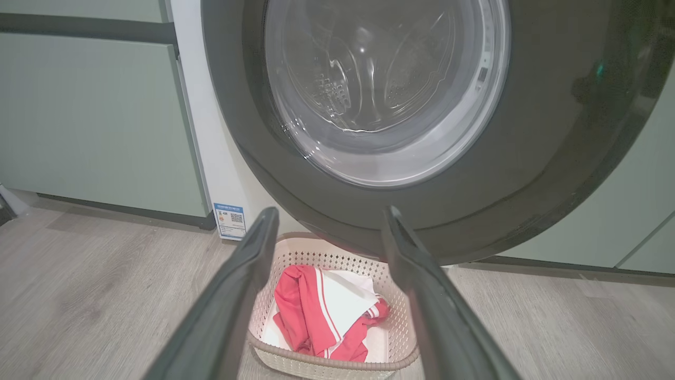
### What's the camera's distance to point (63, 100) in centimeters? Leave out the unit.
48.5

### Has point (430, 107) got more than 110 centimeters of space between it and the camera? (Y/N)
N

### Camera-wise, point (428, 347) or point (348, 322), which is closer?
point (428, 347)

